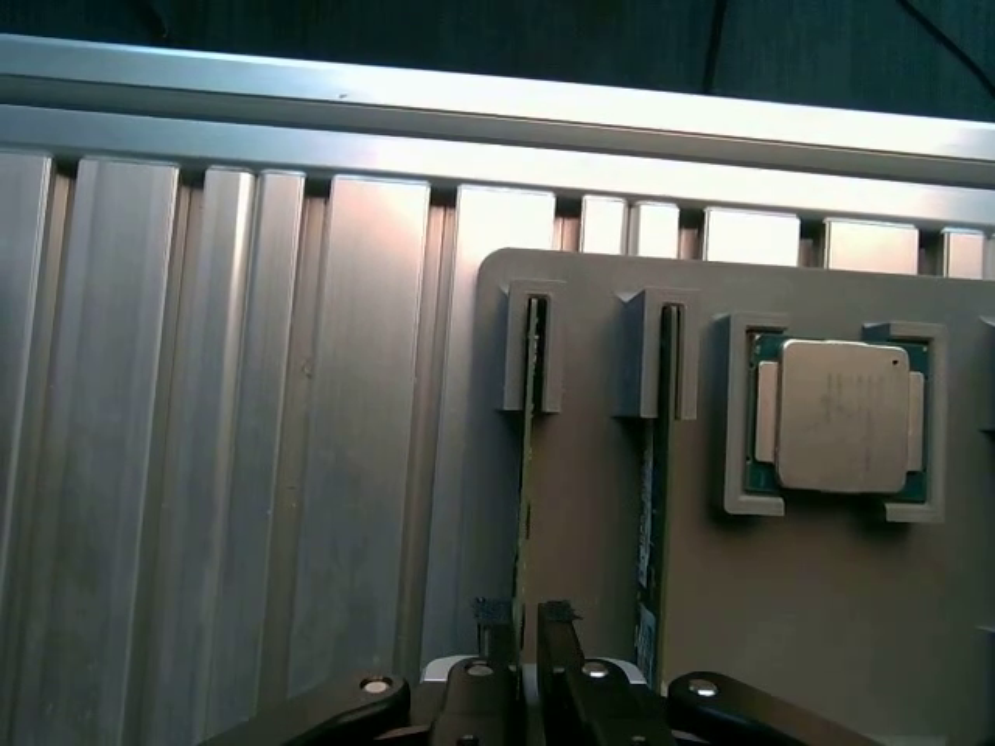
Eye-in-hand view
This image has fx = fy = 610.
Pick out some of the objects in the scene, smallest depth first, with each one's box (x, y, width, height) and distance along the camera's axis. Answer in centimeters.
green RAM stick: [634, 309, 44, 379]; 16.7 cm
silver computer processor: [776, 340, 133, 154]; 17.2 cm
gray plastic holder board: [456, 250, 539, 494]; 18.4 cm

